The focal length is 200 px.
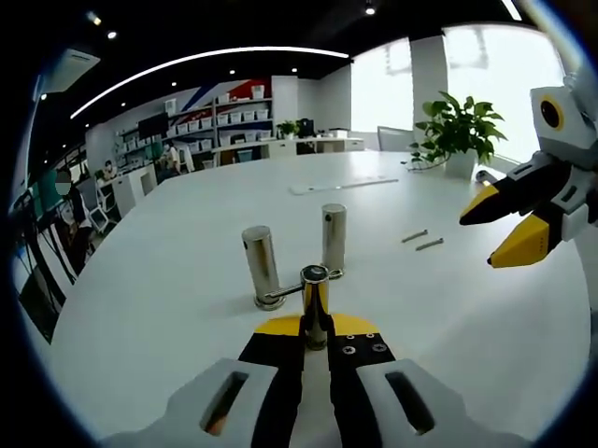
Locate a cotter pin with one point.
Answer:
(283,291)

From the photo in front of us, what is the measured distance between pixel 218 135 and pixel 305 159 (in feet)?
14.722

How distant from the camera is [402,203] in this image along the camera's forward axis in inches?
13.41

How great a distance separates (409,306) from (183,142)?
5.486m

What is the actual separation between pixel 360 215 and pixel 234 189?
0.313 metres

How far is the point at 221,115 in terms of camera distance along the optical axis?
12.938 feet

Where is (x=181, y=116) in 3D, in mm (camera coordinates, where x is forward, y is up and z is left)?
(3728, 2946, 3393)

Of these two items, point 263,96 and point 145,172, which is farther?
point 263,96

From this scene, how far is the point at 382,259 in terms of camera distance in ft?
0.649

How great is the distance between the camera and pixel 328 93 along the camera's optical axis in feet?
14.713

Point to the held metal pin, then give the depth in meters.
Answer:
(314,297), 0.093 meters

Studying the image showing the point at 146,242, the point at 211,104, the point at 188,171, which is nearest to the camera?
the point at 146,242

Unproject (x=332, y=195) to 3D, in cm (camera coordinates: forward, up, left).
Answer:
(38.3, 6.5, -4.1)

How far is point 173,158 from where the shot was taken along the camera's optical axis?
3.055m

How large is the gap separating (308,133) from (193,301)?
3751 mm

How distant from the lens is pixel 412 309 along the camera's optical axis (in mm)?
136

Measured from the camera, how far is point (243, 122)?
418.7 cm

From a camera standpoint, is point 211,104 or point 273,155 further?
point 211,104

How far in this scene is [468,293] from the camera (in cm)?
13.9
